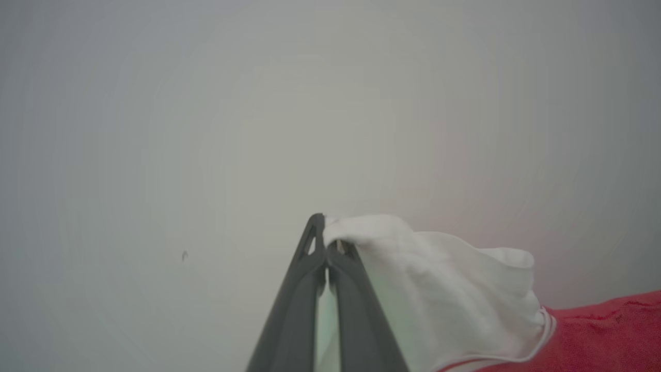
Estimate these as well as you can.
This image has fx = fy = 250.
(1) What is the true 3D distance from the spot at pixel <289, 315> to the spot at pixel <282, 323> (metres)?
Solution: 0.002 m.
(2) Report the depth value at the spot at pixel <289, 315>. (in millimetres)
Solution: 59 mm.
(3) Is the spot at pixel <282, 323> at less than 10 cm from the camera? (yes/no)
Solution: Yes.
